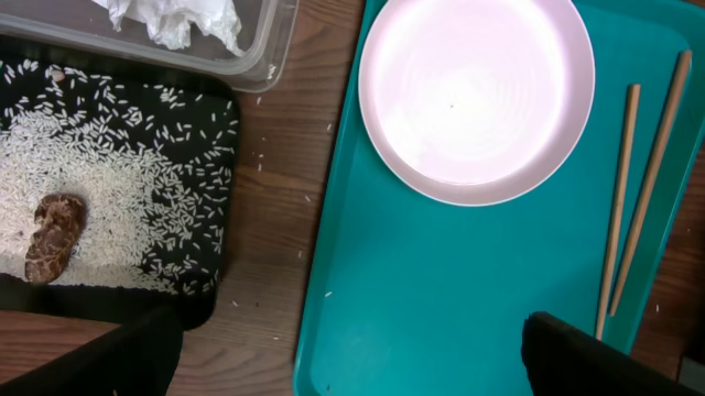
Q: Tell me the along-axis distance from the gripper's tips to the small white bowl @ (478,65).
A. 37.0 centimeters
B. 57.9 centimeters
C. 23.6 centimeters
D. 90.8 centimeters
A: C
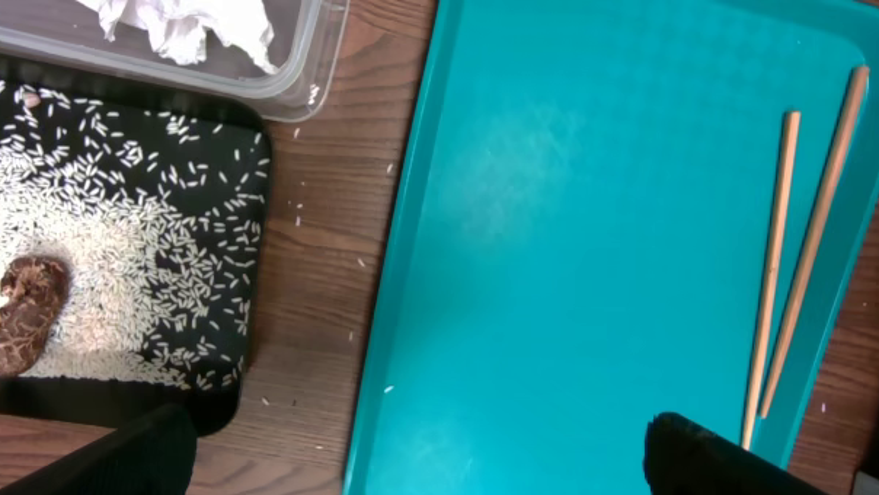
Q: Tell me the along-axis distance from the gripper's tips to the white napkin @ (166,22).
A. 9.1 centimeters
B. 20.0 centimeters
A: B
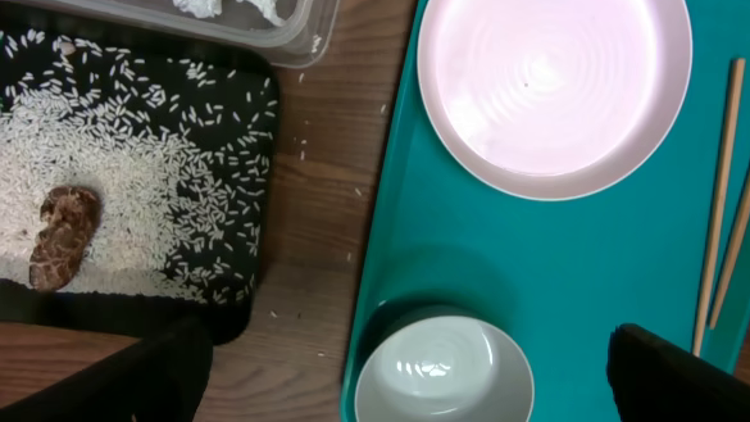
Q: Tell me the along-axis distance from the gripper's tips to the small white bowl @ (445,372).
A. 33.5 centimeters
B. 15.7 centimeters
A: B
